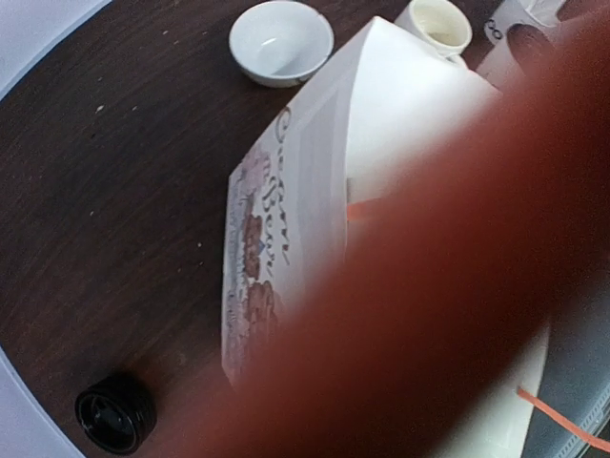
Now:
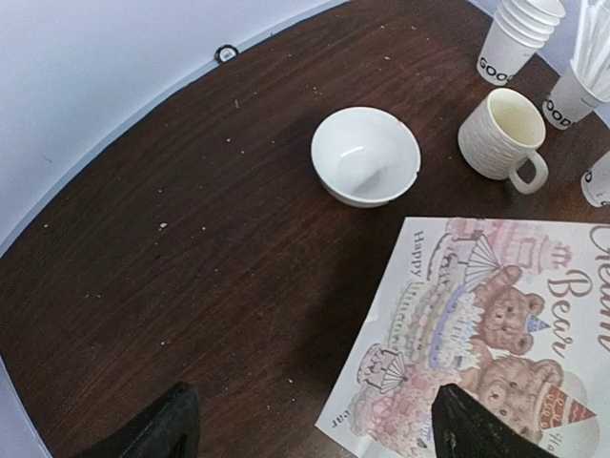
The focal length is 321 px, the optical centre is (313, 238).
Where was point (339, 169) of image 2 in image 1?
[260, 56]
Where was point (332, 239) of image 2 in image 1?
[246, 117]
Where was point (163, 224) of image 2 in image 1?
[100, 107]
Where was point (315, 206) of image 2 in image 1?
[235, 88]
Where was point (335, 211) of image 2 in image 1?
[252, 92]
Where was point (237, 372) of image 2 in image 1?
[153, 236]
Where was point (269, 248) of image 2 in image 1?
[189, 124]
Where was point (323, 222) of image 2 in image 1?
[240, 102]
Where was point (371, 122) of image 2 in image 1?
[288, 14]
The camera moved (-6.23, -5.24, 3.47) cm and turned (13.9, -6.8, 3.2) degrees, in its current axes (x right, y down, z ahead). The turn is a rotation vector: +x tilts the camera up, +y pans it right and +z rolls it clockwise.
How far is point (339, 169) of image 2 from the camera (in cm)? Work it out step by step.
Same point in image 1: (260, 56)
Lens distortion: too large to triangulate
Depth: about 37.3 cm
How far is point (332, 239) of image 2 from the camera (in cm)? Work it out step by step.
Same point in image 1: (246, 117)
Lens distortion: too large to triangulate
Depth: about 36.4 cm
